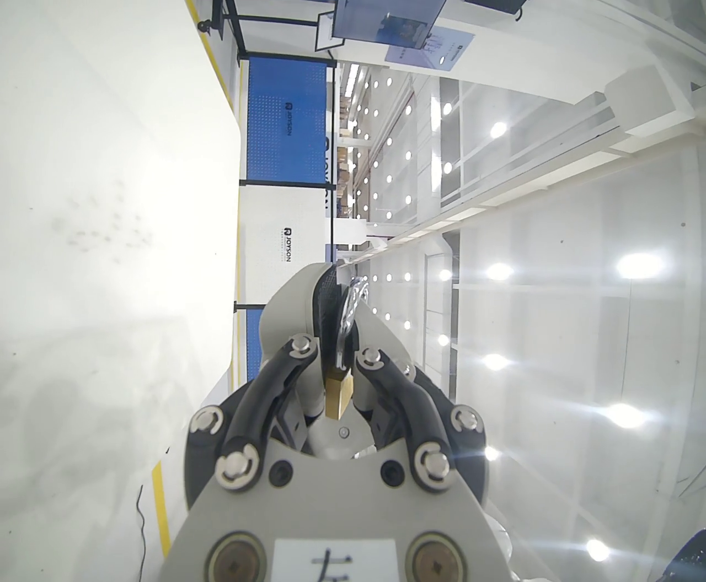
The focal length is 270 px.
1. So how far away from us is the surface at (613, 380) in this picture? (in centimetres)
536
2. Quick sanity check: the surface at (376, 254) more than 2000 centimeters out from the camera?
No
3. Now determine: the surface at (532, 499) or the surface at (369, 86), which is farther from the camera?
surface at (369, 86)
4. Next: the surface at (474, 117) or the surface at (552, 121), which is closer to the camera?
surface at (552, 121)
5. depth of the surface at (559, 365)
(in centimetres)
629
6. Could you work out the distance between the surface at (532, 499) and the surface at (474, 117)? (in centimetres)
1008
